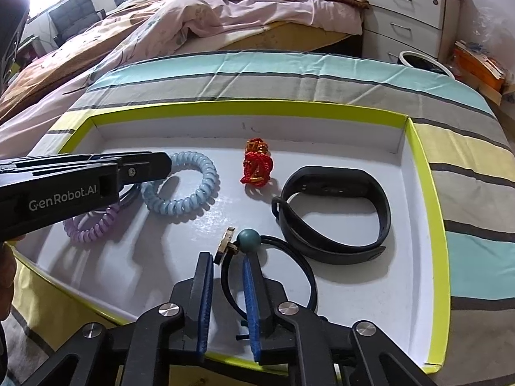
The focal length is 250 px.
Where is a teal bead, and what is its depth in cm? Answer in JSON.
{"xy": [249, 239], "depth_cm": 12.9}
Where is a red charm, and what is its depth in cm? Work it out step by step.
Position in the image: (258, 163)
Endpoints: (244, 160), (273, 165)
Size in pixels = sqrt((273 - 244)**2 + (165 - 160)**2) = 29 px
Real size ~ 1.8 cm
Depth = focal length * real size / size in pixels = 250 * 1.8 / 29 = 15.5 cm
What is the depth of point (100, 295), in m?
0.138
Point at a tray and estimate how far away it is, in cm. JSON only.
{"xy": [123, 274], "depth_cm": 14.4}
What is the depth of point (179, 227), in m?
0.155
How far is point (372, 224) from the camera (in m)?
0.128
